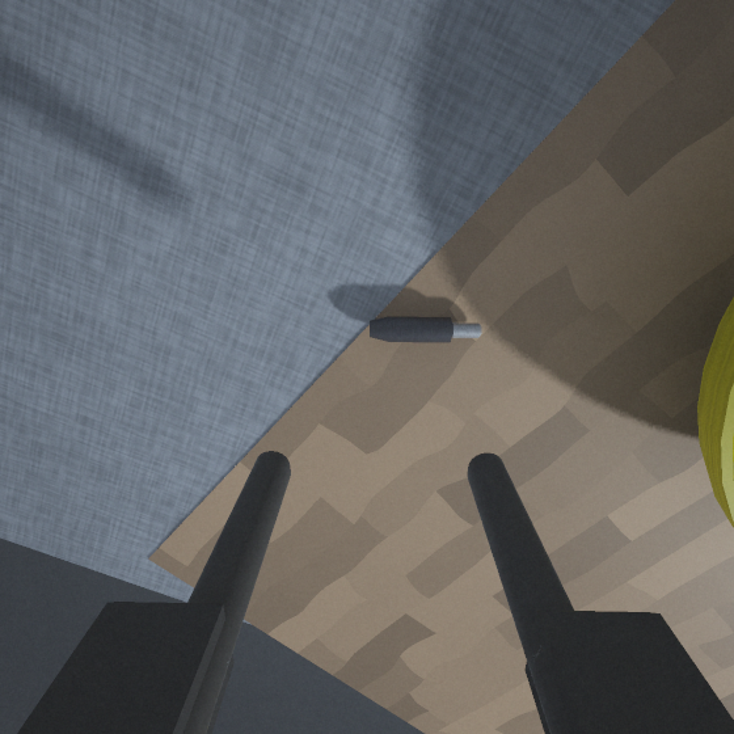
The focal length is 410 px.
Fingertip proximity: pixel (x=553, y=513) or the plug at (x=422, y=329)? Reply in plain English.
=> Should be the plug at (x=422, y=329).
Tell me how much farther the gripper must advance to line up with pixel (x=37, y=387). Answer in cm. Reply in plain English.
=> About 5 centimeters, forward only.
How far must I push the gripper forward so the fingertips line up with pixel (x=299, y=342)? Answer in cm. Reply in plain English.
=> About 5 centimeters, forward only.
I'm trying to aim at pixel (x=299, y=342) — tell me the sideways and up/down shift. Answer in cm. Reply in plain English.
=> 3 centimeters left and 2 centimeters up.
Where does pixel (x=37, y=387) sit, left or right, with respect to the gripper? Reply in plain English.
=> Left for pixel (x=37, y=387).
